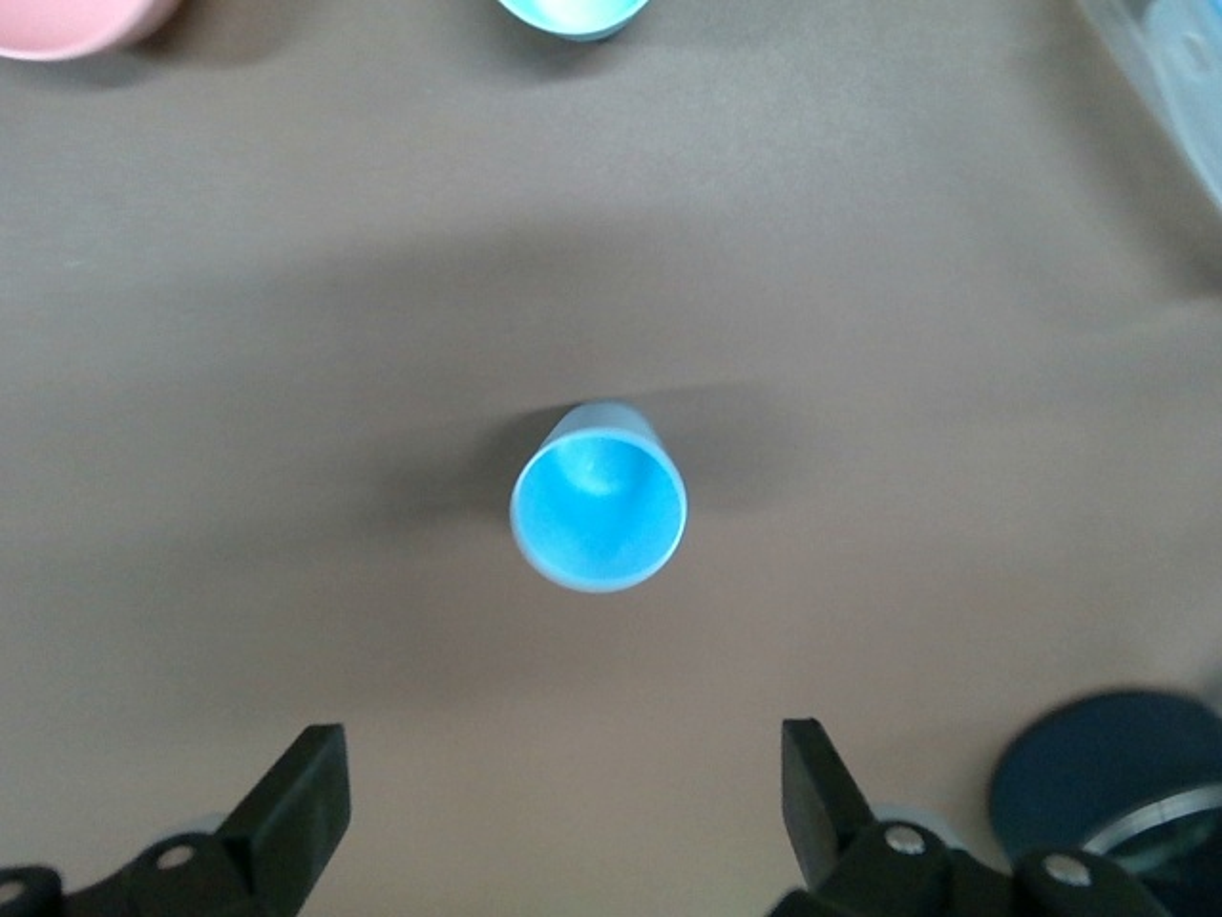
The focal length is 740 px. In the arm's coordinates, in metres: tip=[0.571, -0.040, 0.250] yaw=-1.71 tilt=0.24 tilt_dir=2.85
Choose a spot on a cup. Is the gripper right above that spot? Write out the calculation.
Cup: pixel (600, 497)
Going straight down, the gripper lands at: (607, 413)
Gap right in the image: about -0.004 m
Gap up in the image: about -0.048 m
Image right, in the arm's axes = (cos(yaw), sin(yaw)) = (cos(-1.71), sin(-1.71)) = (-0.139, -0.990)
Image up, in the arm's axes = (-sin(yaw), cos(yaw)) = (0.990, -0.139)
Move = gap right * image right + gap up * image up = -0.004 * (-0.139, -0.990) + (-0.048) * (0.990, -0.139) = (-0.047, 0.011) m
New position = tip + move = (0.571, -0.040) + (-0.047, 0.011) = (0.524, -0.029) m
Length of the move = sqrt((-0.047)^2 + 0.011^2) = 0.048 m
Lined up (within 0.02 m)? 0.048 >= 0.02, so no
